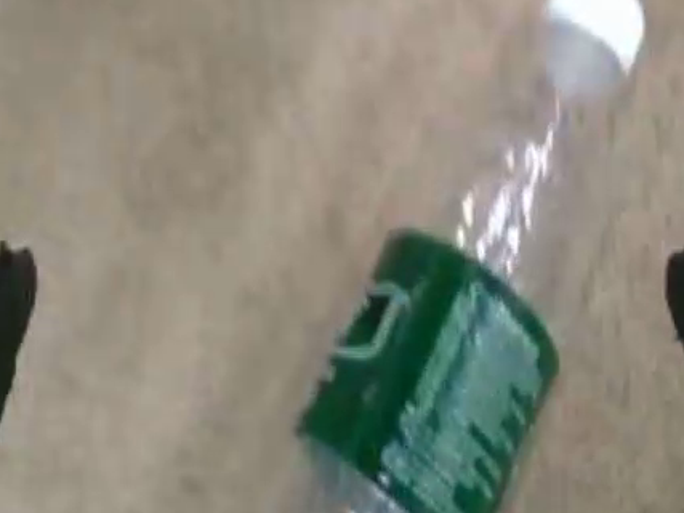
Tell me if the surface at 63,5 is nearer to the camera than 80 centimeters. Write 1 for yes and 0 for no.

1

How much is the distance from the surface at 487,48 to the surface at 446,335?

Straight line: 121 millimeters.

